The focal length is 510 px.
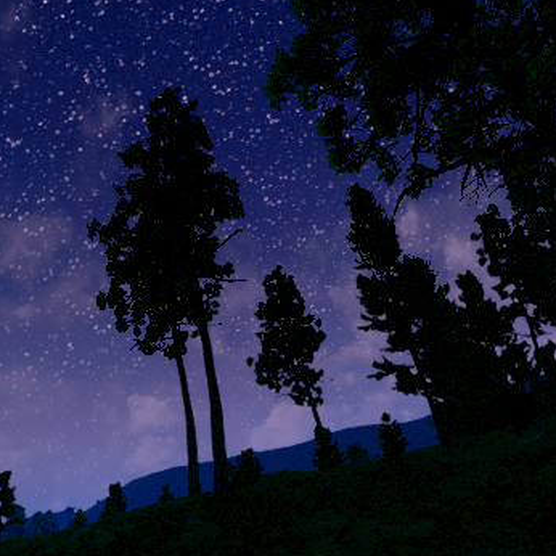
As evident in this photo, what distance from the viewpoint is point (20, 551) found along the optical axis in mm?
31629

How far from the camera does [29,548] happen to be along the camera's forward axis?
32282 millimetres

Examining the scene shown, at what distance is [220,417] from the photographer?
31894mm

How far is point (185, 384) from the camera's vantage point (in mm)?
43996

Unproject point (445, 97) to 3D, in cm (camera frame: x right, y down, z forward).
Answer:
(456, -495, 1364)

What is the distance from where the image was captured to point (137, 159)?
37.4m

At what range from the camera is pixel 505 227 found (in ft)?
209

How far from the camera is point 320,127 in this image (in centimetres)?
1453

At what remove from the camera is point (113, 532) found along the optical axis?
2954 cm

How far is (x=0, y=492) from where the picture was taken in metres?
45.6
